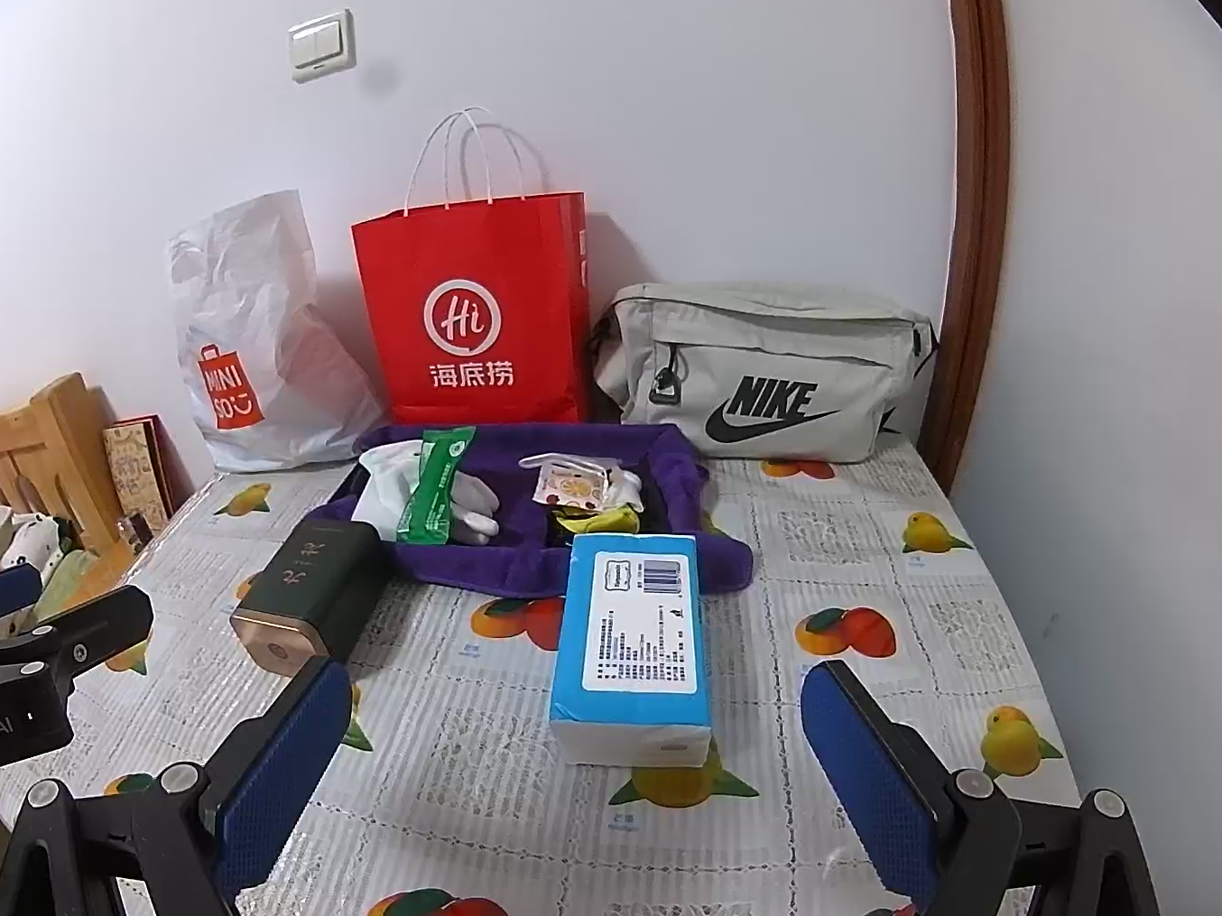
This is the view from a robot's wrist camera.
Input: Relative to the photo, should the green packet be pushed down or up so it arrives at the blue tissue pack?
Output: down
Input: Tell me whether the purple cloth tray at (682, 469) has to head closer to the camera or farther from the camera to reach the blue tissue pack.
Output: closer
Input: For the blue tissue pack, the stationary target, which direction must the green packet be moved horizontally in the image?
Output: right
